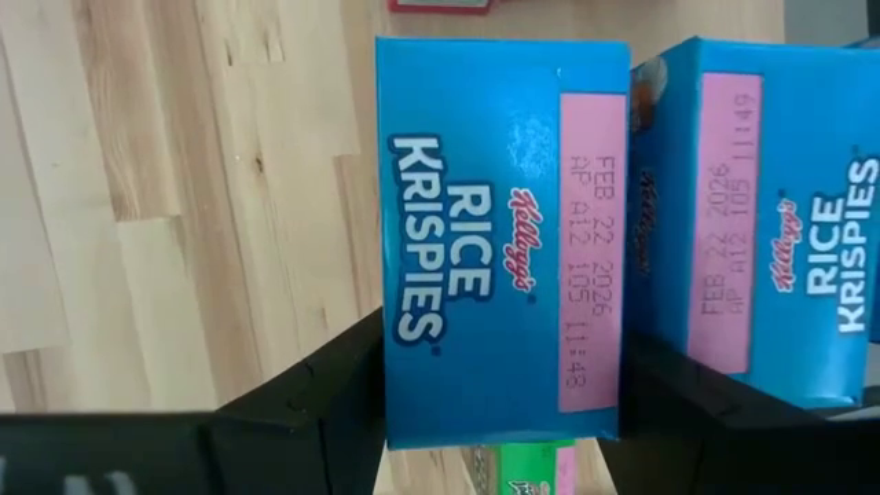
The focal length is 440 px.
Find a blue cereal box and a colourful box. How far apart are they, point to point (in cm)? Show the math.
Blue cereal box: pixel (505, 110), depth ≈ 7.6 cm
Colourful box: pixel (517, 468), depth ≈ 23.8 cm
Offset across the image ≈ 14.4 cm
Depth offset = 23.8 - 7.6 = 16.2 cm
Distance = √(offset across the image² + depth offset²) = √(14.4² + 16.2²) = 21.7 cm
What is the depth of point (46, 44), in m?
0.291
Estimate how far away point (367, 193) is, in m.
0.333
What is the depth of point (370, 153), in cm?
33.1
